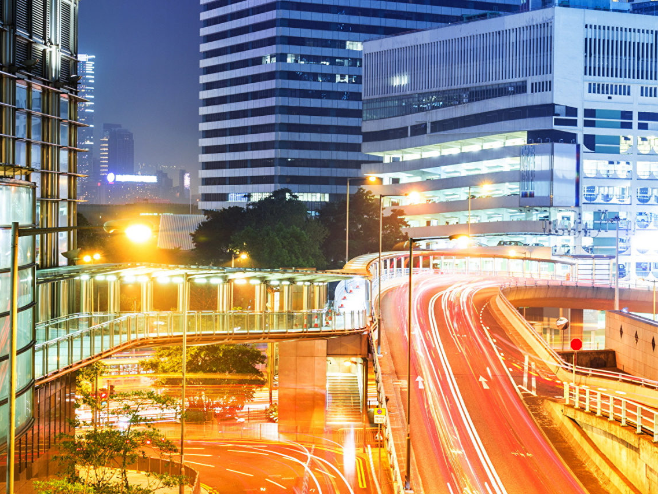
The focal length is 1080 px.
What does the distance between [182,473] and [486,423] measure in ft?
43.0

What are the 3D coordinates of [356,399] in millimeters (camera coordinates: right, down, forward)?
(1700, 9187, 65894)

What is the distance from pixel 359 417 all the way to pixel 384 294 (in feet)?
51.1

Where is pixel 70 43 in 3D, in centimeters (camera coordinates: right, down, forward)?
(-1078, -855, 4605)

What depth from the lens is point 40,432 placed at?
4159 cm

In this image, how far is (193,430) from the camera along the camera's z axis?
6120 centimetres

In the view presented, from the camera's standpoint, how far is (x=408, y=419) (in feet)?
152

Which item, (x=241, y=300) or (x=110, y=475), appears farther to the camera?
(x=241, y=300)

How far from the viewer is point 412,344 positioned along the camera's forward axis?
174 feet

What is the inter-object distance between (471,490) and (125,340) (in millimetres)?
17593

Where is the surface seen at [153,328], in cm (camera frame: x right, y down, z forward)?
(-805, 372, 5115)

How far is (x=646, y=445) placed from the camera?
3461 cm

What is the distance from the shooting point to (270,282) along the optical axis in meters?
59.7

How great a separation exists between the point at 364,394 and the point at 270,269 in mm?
11273

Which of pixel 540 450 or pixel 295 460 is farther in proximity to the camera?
pixel 295 460

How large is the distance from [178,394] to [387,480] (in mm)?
24756

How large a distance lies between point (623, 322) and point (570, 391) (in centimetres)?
2887

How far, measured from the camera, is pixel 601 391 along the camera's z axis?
1726 inches

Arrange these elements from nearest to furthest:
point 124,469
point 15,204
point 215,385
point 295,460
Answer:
point 15,204
point 124,469
point 295,460
point 215,385

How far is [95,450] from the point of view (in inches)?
1544

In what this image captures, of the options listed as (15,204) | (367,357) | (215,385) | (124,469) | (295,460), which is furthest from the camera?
(215,385)

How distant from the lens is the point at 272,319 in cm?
5678
